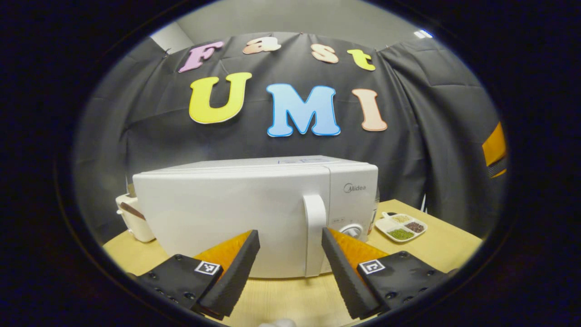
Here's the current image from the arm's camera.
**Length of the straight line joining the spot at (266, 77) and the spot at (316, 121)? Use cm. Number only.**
38.5

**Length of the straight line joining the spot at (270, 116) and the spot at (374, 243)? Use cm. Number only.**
70.4

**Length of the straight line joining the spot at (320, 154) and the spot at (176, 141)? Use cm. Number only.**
71.9

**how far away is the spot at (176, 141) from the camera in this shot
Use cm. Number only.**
54.4

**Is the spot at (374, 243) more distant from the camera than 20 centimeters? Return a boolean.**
True

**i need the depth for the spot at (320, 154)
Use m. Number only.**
0.670

